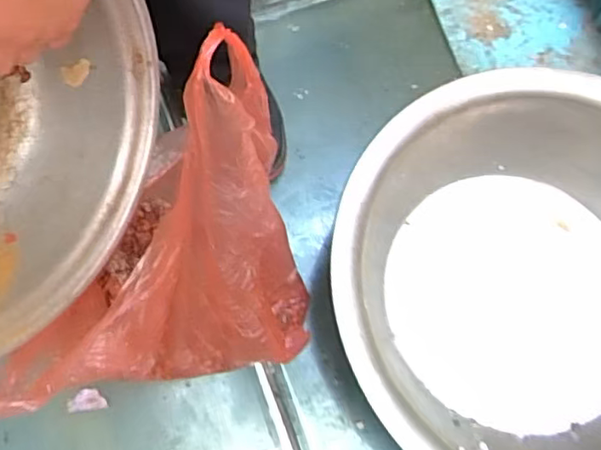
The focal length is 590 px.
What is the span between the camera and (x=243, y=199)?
19.58 inches

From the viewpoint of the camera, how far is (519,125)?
712 millimetres

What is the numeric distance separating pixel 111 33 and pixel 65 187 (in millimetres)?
157

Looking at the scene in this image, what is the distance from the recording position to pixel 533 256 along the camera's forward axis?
808mm

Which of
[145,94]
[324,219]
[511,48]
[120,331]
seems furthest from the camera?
[511,48]

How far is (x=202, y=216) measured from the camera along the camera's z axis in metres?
0.54

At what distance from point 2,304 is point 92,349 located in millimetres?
88

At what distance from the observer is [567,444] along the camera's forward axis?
723 mm

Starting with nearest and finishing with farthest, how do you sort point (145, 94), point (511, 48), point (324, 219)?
point (145, 94) < point (324, 219) < point (511, 48)

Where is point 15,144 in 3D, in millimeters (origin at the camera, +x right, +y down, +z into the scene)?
(-283, -81, 568)

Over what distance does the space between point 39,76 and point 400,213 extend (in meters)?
0.45

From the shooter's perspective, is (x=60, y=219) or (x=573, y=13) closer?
(x=60, y=219)

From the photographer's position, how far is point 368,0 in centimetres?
89.0

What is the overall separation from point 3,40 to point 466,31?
2.188 feet

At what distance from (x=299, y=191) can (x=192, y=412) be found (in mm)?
300

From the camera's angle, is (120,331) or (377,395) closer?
(120,331)

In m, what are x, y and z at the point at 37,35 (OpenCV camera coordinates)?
(-0.194, -0.140, 0.412)

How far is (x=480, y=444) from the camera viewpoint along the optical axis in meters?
0.68

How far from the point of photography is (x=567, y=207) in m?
0.78

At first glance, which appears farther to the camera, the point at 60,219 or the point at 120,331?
the point at 60,219

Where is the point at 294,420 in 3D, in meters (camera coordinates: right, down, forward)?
(-0.010, 0.223, 0.722)

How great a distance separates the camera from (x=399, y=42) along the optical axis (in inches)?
34.02

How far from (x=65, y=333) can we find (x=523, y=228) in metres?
0.58
